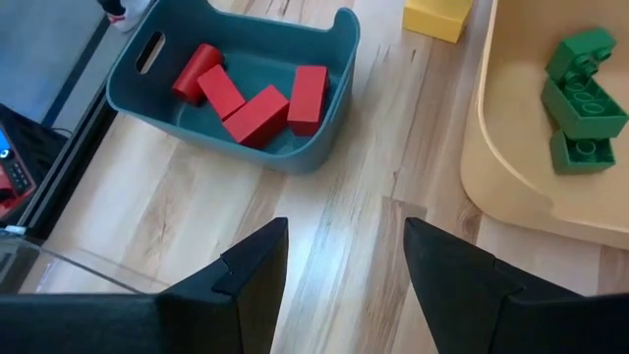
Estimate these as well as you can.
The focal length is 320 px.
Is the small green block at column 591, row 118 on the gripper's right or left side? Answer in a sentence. Compared with the jaws, the small green block at column 591, row 118 is off to the right.
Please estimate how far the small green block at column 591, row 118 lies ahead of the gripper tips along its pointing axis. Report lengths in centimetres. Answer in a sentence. Counting only the direction the gripper points, the small green block at column 591, row 118 is ahead of the jaw tips by 13.5 cm.
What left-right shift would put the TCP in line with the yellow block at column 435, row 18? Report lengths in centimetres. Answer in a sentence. To be in line with the yellow block at column 435, row 18, the fingertips should slide 10.5 cm to the right.
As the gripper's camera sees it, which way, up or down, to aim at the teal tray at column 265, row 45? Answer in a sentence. In the camera picture, the vertical way to aim at the teal tray is up.
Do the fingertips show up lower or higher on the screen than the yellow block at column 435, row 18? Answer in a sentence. In the picture, the fingertips appear lower than the yellow block at column 435, row 18.
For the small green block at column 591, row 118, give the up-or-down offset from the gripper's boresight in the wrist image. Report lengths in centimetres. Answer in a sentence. The gripper's vertical error to the small green block at column 591, row 118, expressed in its own frame, is 1.9 cm up.
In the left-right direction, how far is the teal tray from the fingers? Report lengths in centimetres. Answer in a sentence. In the left-right direction, the teal tray is displaced from the claw by 6.6 cm to the left.
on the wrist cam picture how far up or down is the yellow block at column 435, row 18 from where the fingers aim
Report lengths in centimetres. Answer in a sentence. To line the gripper up with the yellow block at column 435, row 18 in its own frame, it must move 9.9 cm up.
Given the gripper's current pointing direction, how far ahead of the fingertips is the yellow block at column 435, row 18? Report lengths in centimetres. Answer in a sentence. The forward distance from the fingertips along the gripper's pointing direction to the yellow block at column 435, row 18 is 24.9 cm.
